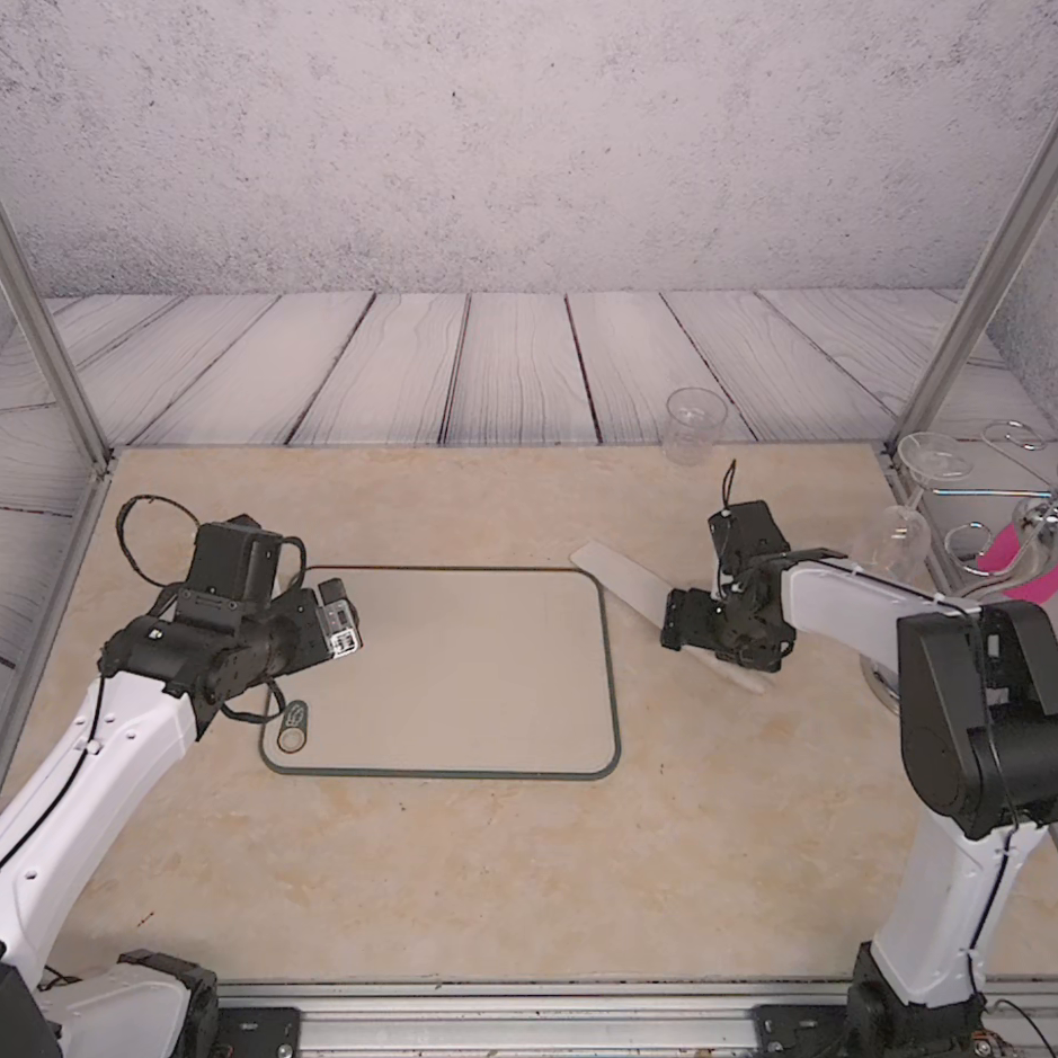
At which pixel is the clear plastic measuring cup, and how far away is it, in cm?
(695, 414), 122.1 cm
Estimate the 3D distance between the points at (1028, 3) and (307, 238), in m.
0.784
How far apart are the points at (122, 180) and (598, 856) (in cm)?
90.5
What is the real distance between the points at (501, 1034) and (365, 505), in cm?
65.4
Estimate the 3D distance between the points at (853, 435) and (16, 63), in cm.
116.9
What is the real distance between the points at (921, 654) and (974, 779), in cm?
7.8
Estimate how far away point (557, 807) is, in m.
0.896
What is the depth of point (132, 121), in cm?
91.8
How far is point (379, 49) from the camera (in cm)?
86.4
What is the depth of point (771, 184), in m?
0.976
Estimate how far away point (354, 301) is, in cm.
109.0
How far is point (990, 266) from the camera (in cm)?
103.0
